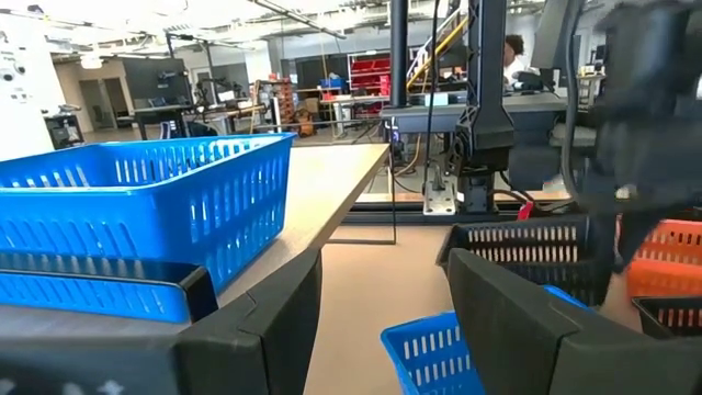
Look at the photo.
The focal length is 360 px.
Distance from the jaw tips to the shelved blue basket seen at (144, 209) along the approach axis (mm)? Roughly is fine.
5 mm
gripper to the shelved blue basket seen at (144, 209): go left or go right?
Options: left | right
left
Relative to the claw's center line in the wrist camera, how far up or down is the shelved blue basket seen at (144, 209) (mm)? Roughly is fine.
16 mm up
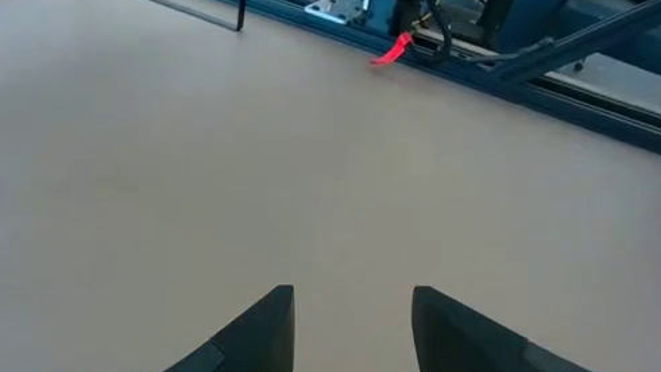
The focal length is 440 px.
Distance from the jaw tips to the red tag seen at (394, 51) along the approach axis?
Options: 504 mm | 346 mm | 238 mm | 735 mm
346 mm
gripper to the red tag seen at (394, 51): go left or go right?
Options: right | left
right
Relative to the claw's center line in the wrist camera, how far up or down is the red tag seen at (394, 51)?
Options: 72 mm down | 72 mm up
72 mm up
